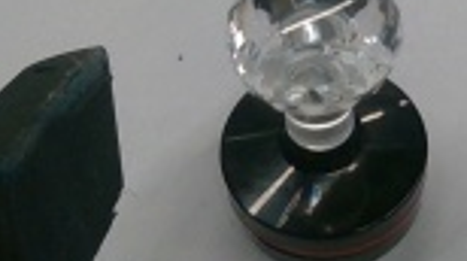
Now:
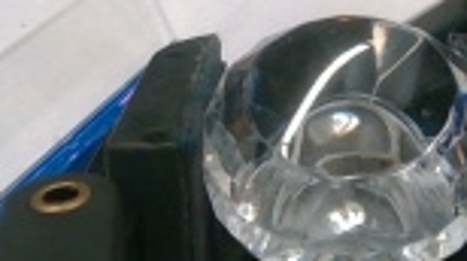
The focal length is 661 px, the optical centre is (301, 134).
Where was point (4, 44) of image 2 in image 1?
out of view
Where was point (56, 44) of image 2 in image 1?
out of view
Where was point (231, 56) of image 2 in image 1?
out of view
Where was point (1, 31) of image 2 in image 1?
out of view
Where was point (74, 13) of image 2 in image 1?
out of view
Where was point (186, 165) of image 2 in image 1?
on the gripper
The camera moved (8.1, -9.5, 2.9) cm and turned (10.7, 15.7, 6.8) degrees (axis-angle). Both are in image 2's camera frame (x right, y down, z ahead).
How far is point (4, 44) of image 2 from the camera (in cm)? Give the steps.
In image 1: out of view, so can't triangulate
Estimated depth ≈ 23.9 cm
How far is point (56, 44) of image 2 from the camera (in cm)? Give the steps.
In image 1: out of view, so can't triangulate
Estimated depth ≈ 25.6 cm
